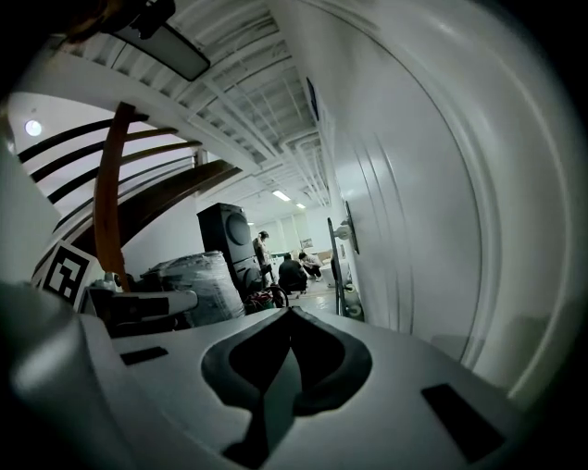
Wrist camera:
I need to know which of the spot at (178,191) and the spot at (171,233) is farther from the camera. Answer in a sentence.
Comparing how far the spot at (178,191) and the spot at (171,233) are from the camera, the farther is the spot at (171,233).
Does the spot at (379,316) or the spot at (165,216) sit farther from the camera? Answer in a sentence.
Out of the spot at (379,316) and the spot at (165,216), the one further from the camera is the spot at (165,216).
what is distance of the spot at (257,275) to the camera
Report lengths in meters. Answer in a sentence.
The estimated depth of the spot at (257,275) from the camera is 2.08 m.
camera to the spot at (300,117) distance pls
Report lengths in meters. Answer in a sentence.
The distance between the lens and the spot at (300,117) is 1.43 m.
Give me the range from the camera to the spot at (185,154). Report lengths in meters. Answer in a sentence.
The scene depth at the spot at (185,154) is 2.37 m.
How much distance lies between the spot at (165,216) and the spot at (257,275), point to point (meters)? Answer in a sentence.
Measured in 3D, the distance from the spot at (165,216) to the spot at (257,275) is 2.06 m.
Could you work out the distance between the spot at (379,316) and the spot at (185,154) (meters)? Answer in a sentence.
The direct distance between the spot at (379,316) and the spot at (185,154) works out to 3.95 m.
